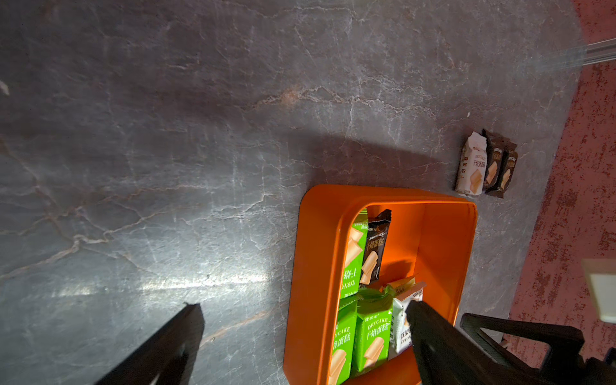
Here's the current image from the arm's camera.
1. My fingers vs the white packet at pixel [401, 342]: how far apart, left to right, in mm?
right 109 mm
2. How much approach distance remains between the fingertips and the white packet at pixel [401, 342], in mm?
about 84 mm
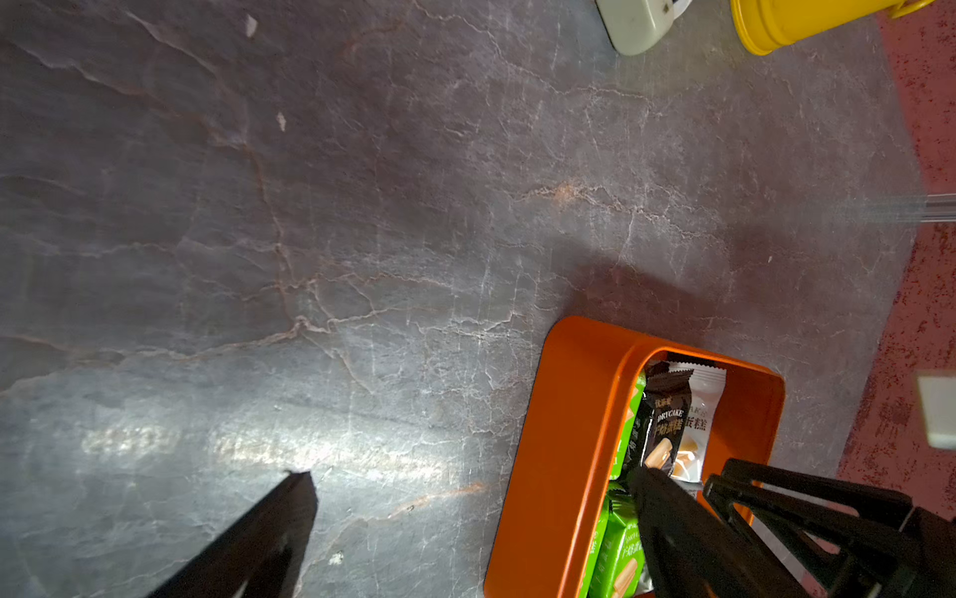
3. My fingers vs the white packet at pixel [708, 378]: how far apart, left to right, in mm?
right 175 mm
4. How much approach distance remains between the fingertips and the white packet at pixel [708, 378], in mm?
about 135 mm
